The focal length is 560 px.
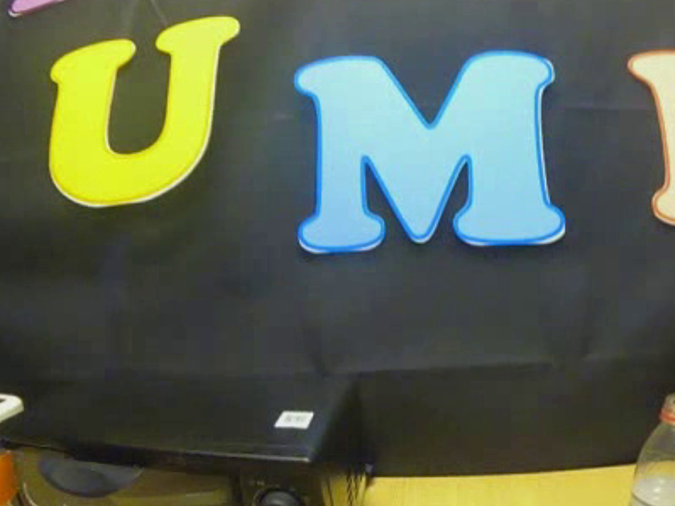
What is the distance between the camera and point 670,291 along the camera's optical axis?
69.6 centimetres

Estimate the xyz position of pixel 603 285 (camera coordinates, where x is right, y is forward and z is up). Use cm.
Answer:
(38.1, 71.4, -4.4)

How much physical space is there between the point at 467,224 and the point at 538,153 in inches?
6.27

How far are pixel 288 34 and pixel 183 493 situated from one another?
734 millimetres

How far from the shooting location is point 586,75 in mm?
729

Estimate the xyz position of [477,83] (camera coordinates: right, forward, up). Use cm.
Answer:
(19.7, 74.9, 28.9)

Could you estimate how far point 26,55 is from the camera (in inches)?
34.83

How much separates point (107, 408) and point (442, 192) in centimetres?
53.9

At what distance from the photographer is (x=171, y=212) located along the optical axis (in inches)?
32.04

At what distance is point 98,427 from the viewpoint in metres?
0.481

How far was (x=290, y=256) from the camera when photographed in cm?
78.2

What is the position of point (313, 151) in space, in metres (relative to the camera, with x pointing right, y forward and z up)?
(-0.037, 0.784, 0.169)

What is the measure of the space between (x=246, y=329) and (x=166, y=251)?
18.6cm

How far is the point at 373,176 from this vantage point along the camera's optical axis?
0.769 meters

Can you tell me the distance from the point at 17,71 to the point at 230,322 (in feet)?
2.375

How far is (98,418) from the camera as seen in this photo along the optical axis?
50.8cm

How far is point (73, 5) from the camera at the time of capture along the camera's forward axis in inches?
34.45

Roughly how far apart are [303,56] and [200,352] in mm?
536
